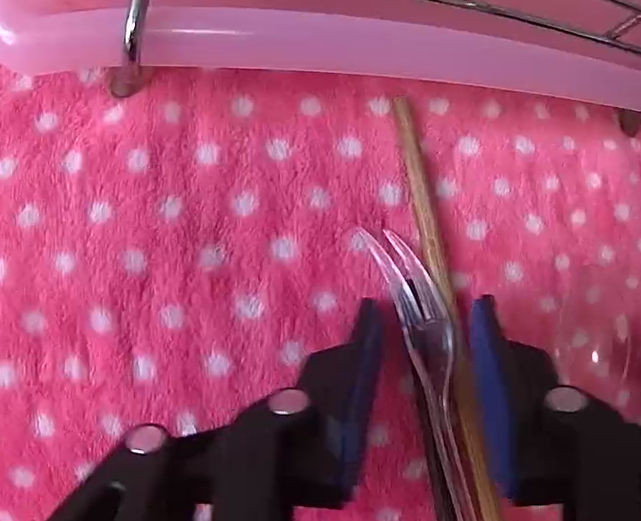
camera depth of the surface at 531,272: 0.14 meters
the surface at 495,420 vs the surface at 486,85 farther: the surface at 486,85
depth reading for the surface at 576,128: 0.16 meters
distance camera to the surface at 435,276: 0.14 meters
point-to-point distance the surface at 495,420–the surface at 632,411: 0.10 meters
